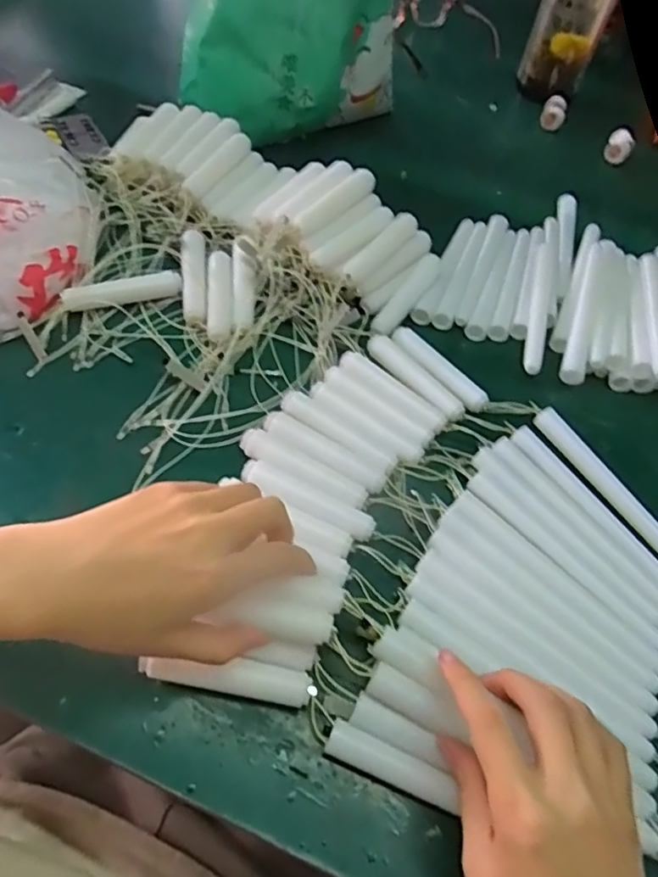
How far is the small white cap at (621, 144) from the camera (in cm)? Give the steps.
Opposite edges: (627, 128), (610, 165)
True size ≈ 4.7 cm
Apparent size = √((627 - 610)² + (165 - 128)²) = 41 px
Focal length ≈ 590 px
Distance from the camera = focal length · true size / apparent size = 590 · 4.7 / 41 = 67.6 cm
